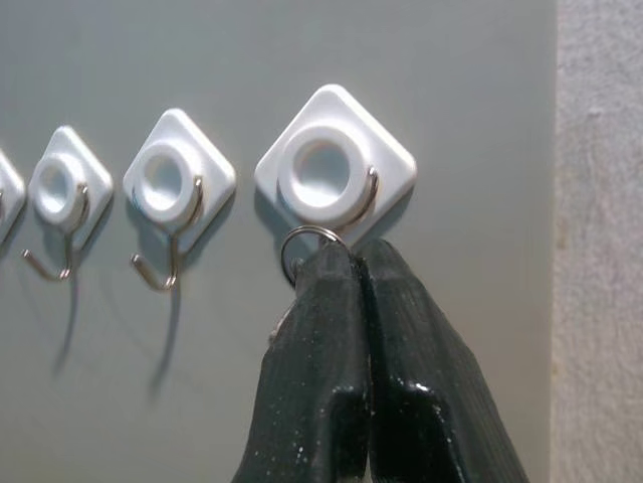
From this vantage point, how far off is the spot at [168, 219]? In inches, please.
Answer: 6in
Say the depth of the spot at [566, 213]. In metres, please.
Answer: 0.10m
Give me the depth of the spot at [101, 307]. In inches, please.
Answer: 7in
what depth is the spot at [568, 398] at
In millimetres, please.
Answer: 108mm
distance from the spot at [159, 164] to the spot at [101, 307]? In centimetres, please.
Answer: 7cm
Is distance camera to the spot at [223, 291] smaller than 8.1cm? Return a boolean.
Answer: false
